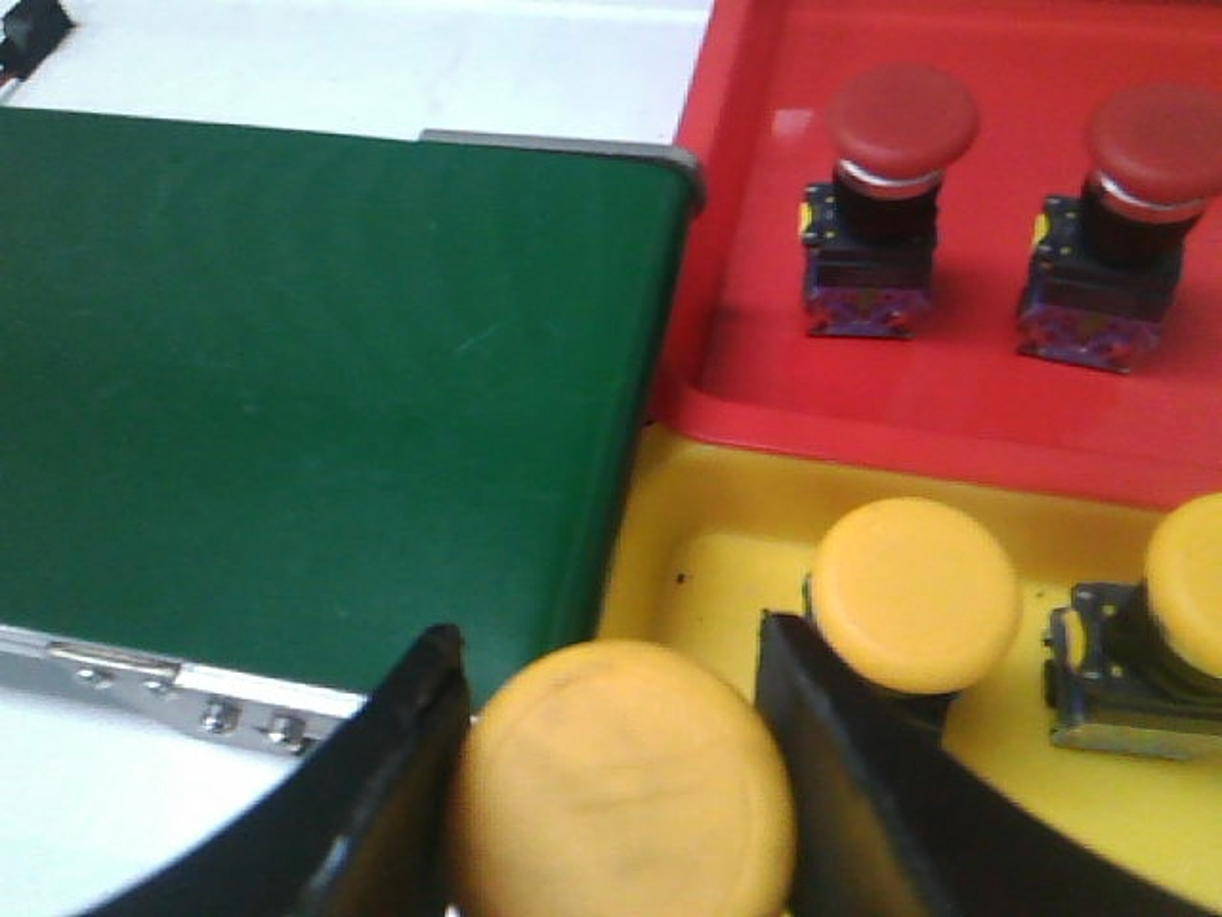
<question>If the yellow-capped button at column 1186, row 545 gets towed away from the middle of the image, which side goes first, right or left?</question>
<answer>Right.</answer>
<question>If a laser dot intended for the yellow-capped button at column 1186, row 545 fell on the red button at column 902, row 119, would the dot be off to the right or left of where it should be?</question>
<answer>Left.</answer>
<question>If you cut the picture in two and binned the half with the yellow button at column 913, row 583, which half, left or right, did you bin?</question>
<answer>Right.</answer>
